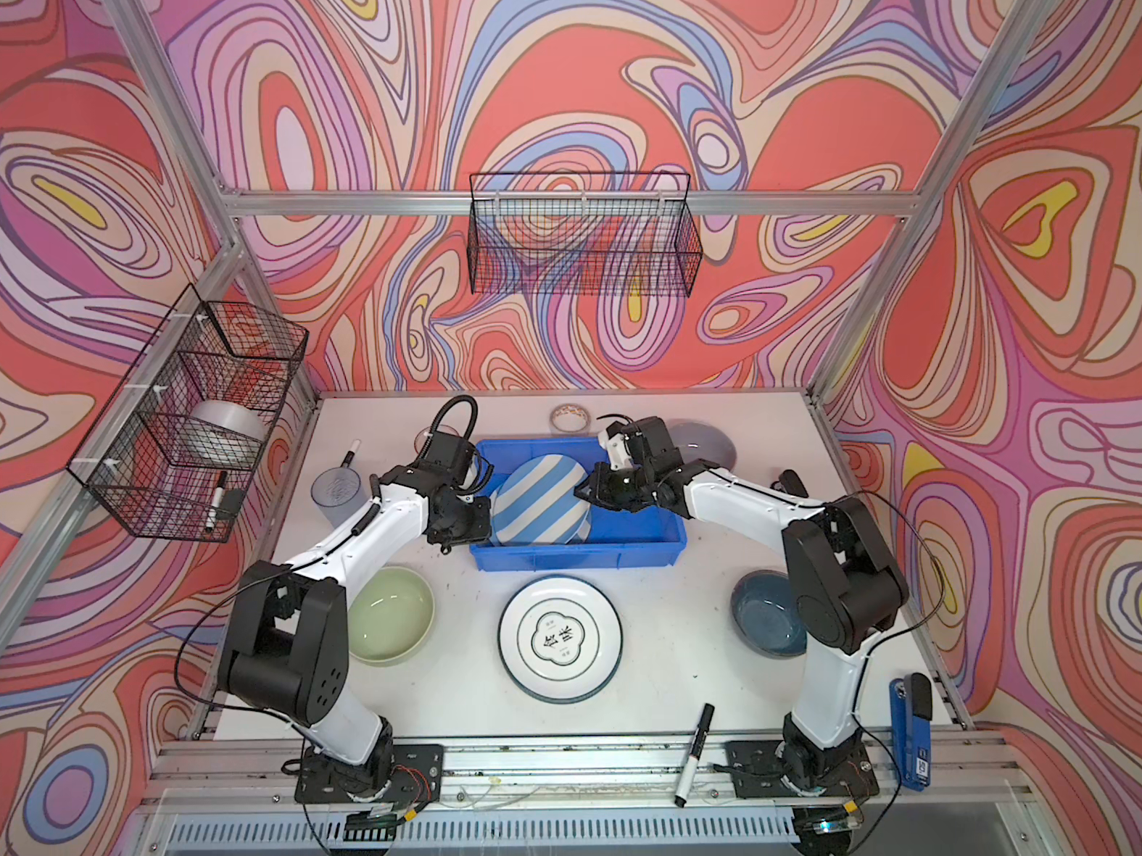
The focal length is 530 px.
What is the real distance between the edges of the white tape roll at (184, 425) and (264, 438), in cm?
10.0
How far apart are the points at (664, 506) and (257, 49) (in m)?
0.879
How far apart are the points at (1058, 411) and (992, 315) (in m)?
0.182
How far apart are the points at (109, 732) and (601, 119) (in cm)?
112.2
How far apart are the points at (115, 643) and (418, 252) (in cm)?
77.6
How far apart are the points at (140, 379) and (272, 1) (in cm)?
55.2
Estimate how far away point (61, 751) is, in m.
0.607
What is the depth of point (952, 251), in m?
0.875
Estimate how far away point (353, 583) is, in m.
0.508
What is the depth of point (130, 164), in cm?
73.7
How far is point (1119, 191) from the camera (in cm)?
62.5
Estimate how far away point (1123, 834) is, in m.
0.620
